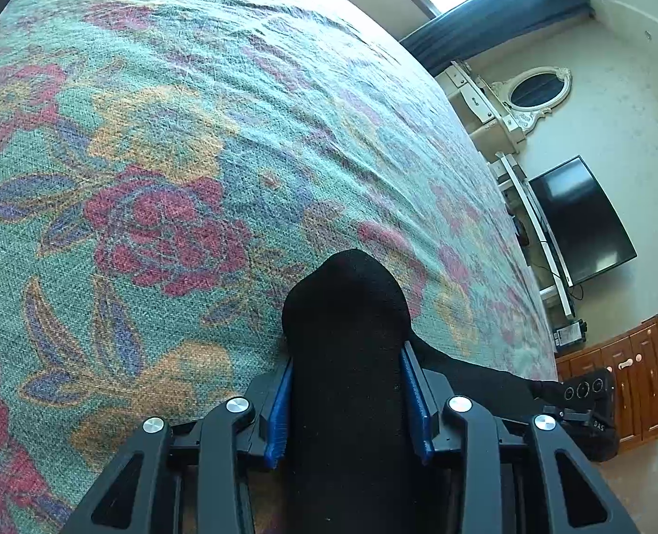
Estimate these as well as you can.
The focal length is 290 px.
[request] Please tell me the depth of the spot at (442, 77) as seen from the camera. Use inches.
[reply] about 94.9 inches
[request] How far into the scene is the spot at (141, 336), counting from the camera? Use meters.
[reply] about 0.077 meters
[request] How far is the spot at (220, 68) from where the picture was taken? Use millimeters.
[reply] about 153 millimeters
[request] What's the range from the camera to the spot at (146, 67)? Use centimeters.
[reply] about 11.1 centimeters
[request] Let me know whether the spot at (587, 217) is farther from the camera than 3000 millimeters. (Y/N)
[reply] N
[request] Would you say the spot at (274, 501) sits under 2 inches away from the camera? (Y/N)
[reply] N
